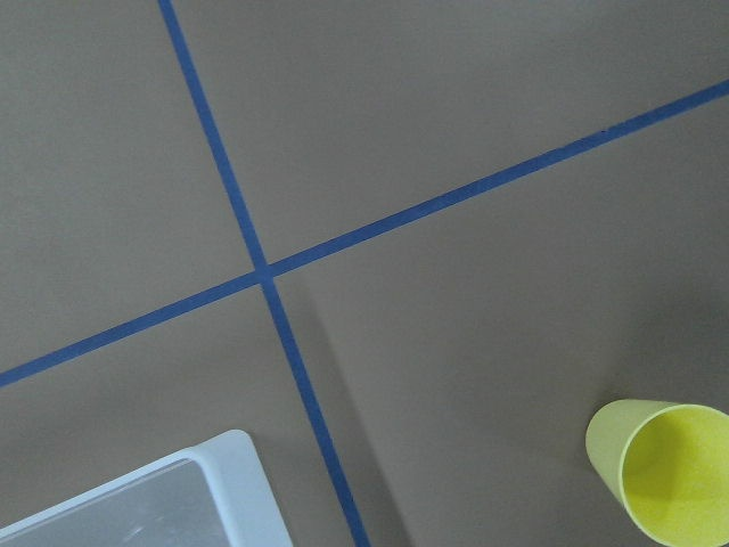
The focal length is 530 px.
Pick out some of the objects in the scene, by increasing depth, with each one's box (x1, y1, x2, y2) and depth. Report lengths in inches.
1. white plastic tray: [0, 431, 292, 547], 10.9 in
2. yellow cup: [585, 400, 729, 547], 13.9 in

